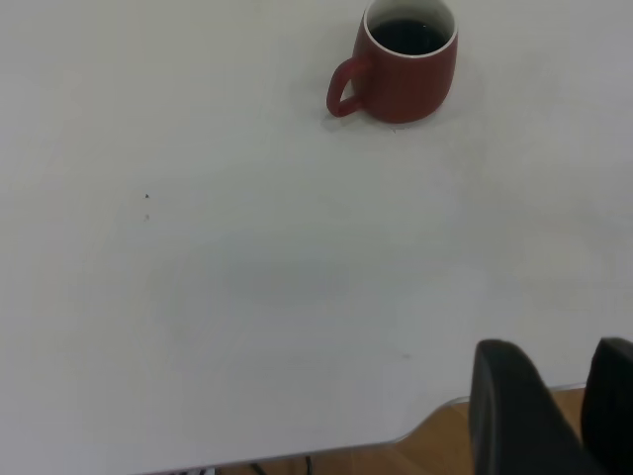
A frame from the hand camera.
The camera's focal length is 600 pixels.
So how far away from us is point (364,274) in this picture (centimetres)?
50.8 cm

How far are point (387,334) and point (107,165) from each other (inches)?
11.4 in

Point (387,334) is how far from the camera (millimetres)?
487 mm

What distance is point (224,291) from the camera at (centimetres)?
50.0 cm

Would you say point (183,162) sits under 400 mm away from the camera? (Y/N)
N

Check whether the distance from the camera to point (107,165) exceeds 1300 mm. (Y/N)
N

